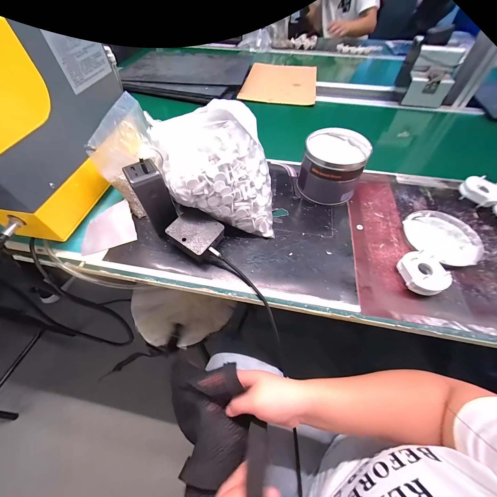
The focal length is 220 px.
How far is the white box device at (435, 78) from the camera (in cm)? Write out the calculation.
Opposite edges: (438, 45), (412, 106)
Actual size ≈ 21.9 cm
Apparent size = √((438 − 412)² + (106 − 45)²) = 66 px
Distance = focal length × actual size ÷ apparent size = 220 × 21.9 ÷ 66 = 73.0 cm
